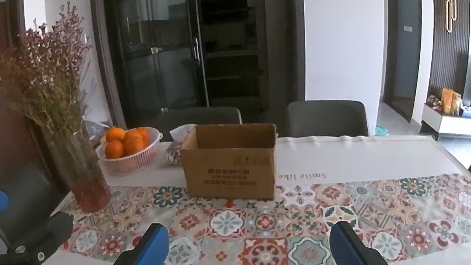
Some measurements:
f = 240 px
The true width of the open brown cardboard box is 9.3 inches.
The open brown cardboard box sits 22.8 inches from the camera.
